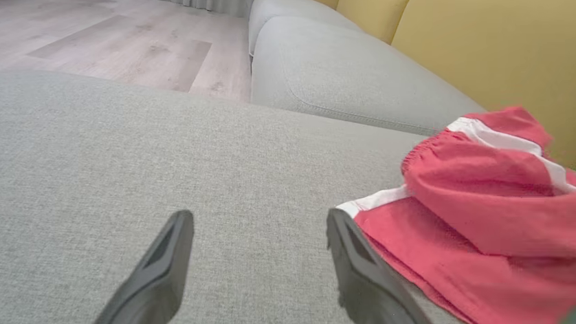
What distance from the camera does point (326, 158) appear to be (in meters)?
0.344

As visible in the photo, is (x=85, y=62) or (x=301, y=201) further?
(x=85, y=62)

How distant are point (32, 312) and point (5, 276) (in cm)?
3.0

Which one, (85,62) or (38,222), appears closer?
(38,222)

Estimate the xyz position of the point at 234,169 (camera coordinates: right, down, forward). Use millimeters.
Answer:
(-47, 7, 290)

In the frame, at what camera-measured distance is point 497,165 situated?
0.248m

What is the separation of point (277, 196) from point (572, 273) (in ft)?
0.670

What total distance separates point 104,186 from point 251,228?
0.113 metres

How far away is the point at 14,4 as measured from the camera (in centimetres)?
207.9

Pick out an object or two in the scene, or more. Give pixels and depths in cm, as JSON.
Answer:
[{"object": "yellow backrest", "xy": [539, 47], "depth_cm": 84.4}, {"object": "garment", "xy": [498, 220], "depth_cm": 22.9}]

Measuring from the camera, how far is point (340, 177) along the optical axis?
0.317m

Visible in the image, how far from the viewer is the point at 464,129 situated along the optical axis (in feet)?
0.924

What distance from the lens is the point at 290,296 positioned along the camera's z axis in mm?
195

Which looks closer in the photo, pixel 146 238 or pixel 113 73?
pixel 146 238

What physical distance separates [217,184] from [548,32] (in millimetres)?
920

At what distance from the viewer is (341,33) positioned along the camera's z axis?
1.312m

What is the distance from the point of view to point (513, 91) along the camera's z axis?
885 millimetres

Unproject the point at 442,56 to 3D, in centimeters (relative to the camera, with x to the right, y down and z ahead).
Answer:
(52.9, -36.3, 123.2)
